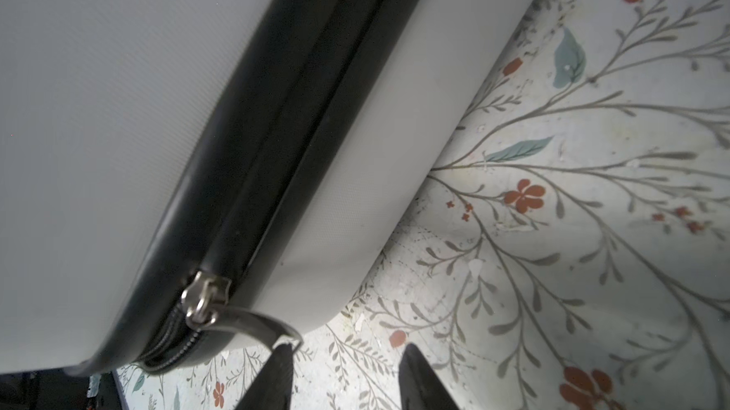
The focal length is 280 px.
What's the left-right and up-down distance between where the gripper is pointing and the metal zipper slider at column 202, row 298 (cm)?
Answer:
Left 3.8 cm and up 3.2 cm.
